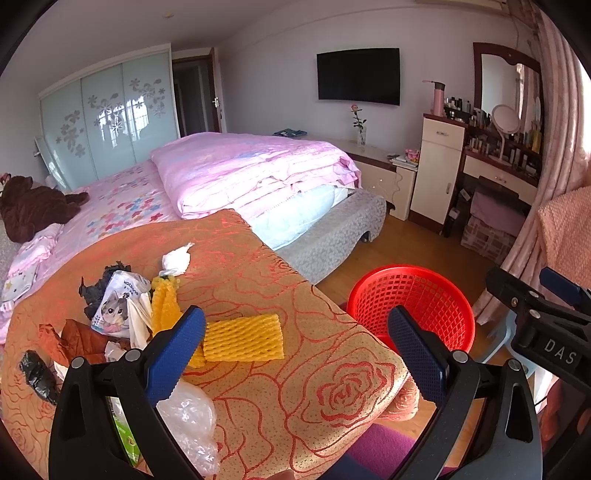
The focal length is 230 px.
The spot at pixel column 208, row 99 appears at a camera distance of 314.1 cm.
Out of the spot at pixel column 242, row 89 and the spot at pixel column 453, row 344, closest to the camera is the spot at pixel column 453, row 344.
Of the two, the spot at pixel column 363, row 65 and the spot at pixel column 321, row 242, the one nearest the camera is the spot at pixel column 321, row 242.
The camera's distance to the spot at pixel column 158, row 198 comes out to 90.8 cm.
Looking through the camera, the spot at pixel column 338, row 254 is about 109.0 cm away.
